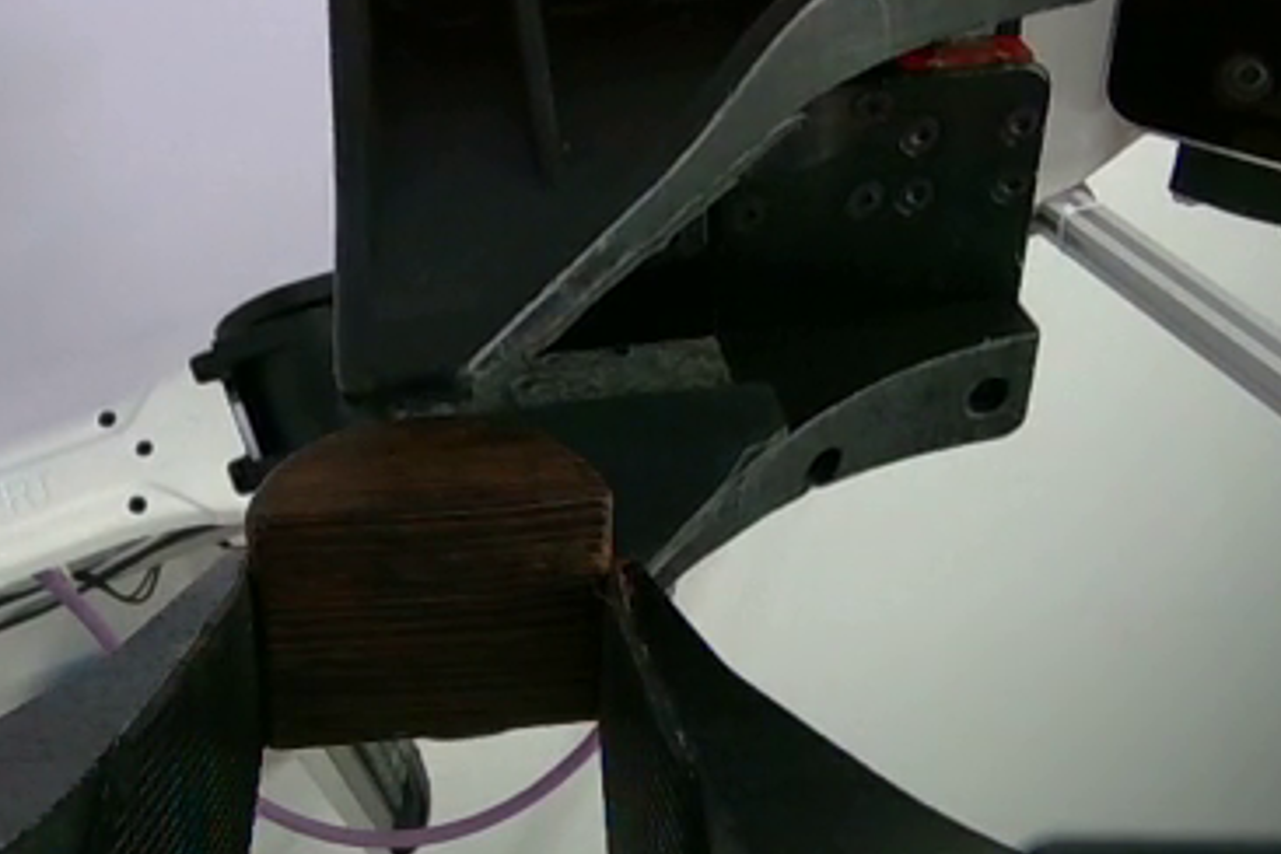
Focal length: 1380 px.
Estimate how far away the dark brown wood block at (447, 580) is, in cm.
13.4
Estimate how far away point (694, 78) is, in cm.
16.6
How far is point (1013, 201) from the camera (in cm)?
21.0
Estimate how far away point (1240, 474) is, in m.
1.29
